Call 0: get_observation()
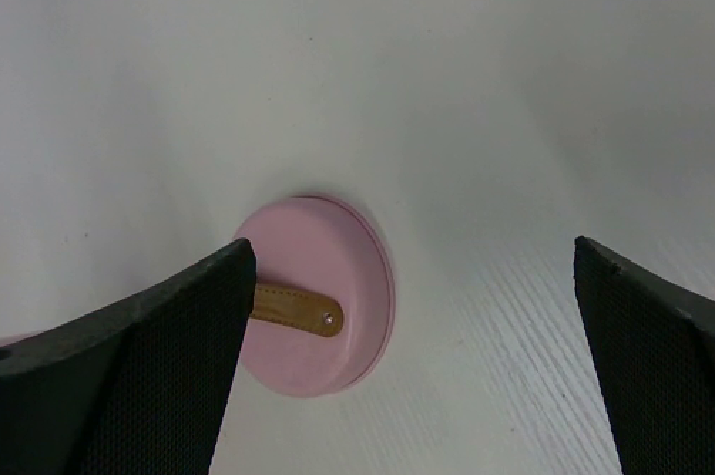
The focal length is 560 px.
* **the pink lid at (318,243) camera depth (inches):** 10.8
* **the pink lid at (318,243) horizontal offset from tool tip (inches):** left: 1.8
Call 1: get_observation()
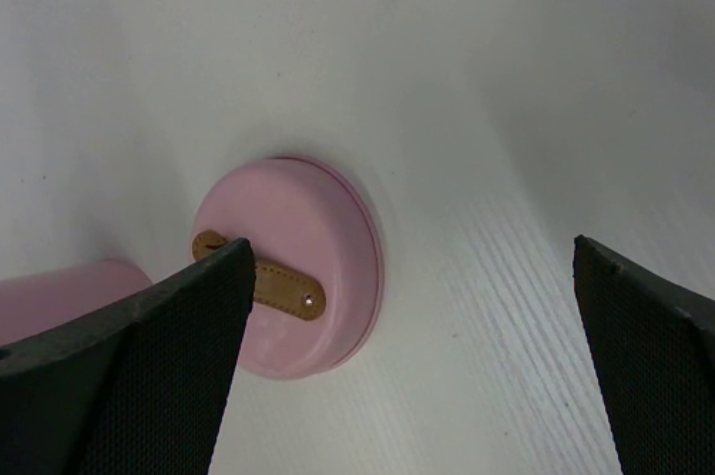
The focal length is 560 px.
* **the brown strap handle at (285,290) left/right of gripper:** left
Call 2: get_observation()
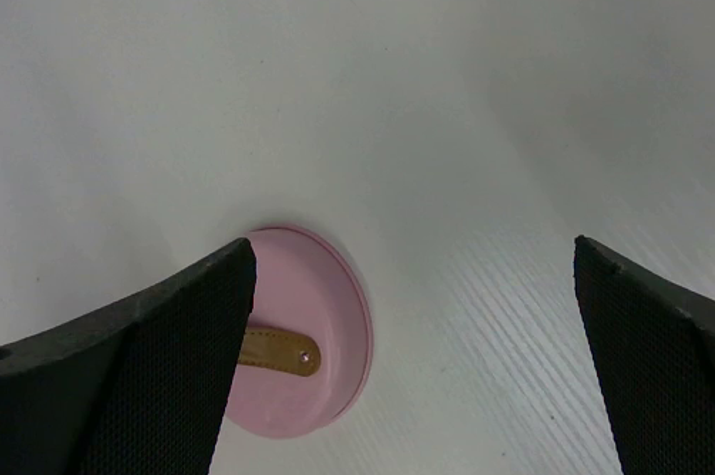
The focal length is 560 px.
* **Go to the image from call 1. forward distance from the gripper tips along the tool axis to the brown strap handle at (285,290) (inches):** 1.5
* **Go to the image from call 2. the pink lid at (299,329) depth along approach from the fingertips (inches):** 1.3
